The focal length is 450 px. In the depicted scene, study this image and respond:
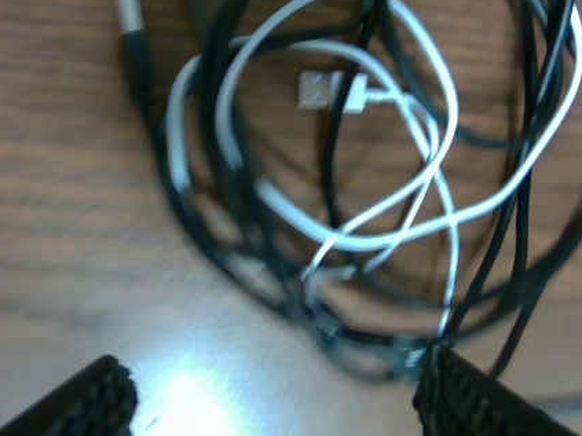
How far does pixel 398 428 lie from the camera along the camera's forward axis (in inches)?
7.89

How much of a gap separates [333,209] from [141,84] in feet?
0.28

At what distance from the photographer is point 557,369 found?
0.22 metres

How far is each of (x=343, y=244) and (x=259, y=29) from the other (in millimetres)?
81

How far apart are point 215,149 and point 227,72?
0.03m

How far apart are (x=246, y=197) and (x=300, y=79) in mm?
49

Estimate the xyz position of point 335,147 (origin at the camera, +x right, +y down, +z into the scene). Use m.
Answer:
(0.017, -0.027, 0.171)

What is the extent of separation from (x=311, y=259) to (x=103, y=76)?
10.1cm

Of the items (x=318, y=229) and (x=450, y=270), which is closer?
(x=318, y=229)

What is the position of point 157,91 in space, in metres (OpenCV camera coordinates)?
(-0.047, -0.045, 0.156)

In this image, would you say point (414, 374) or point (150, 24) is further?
point (414, 374)

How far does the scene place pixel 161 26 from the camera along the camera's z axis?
0.15m

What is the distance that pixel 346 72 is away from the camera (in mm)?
168

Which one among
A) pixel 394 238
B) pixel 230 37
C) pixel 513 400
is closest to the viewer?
pixel 513 400

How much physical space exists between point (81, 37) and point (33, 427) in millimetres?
130

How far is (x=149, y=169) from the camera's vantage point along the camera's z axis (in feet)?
0.52

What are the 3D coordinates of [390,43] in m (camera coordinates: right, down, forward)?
(0.037, -0.066, 0.170)

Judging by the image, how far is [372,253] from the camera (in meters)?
0.18

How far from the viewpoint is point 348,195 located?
0.18 metres

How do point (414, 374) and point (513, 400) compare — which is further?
point (414, 374)

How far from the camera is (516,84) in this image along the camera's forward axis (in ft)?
0.62

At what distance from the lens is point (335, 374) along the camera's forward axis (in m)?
0.19

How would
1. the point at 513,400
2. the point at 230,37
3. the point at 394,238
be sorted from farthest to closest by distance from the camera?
the point at 394,238
the point at 230,37
the point at 513,400
